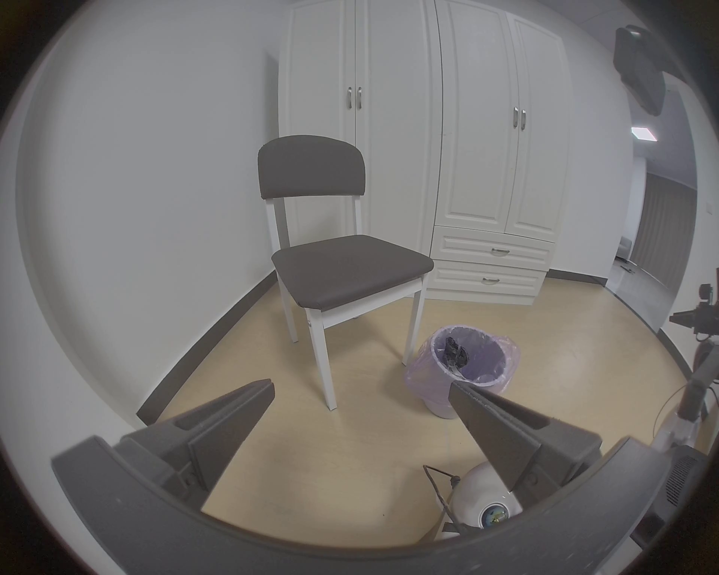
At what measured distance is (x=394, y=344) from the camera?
2.717ft

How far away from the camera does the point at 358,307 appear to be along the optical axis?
0.435 m

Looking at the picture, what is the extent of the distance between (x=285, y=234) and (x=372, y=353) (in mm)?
991

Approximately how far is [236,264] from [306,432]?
0.858 metres

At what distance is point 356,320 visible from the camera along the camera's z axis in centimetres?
98.5

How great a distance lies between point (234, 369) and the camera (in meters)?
0.680

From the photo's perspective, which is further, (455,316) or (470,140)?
(455,316)

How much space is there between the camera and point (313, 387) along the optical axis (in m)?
0.640

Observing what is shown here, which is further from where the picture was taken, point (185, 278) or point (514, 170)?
point (514, 170)

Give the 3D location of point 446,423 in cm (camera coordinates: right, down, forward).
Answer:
(27.9, 43.1, 50.6)

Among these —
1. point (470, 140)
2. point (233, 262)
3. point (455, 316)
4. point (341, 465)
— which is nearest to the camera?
point (341, 465)

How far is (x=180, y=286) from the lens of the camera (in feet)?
1.941

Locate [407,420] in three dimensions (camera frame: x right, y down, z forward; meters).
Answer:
(0.155, 0.418, 0.529)

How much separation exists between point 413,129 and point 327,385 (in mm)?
1063

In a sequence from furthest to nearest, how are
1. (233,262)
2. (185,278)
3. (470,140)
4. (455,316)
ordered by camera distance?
(455,316), (233,262), (470,140), (185,278)

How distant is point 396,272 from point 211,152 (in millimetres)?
941

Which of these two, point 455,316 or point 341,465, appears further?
point 455,316

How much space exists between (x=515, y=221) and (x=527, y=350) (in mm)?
663

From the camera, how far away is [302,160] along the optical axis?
0.537m

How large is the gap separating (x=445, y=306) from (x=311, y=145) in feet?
3.363

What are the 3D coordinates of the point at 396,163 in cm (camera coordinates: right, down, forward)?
(17.5, -58.2, 80.0)

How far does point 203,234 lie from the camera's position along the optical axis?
68.3 cm

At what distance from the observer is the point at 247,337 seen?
2.788 ft
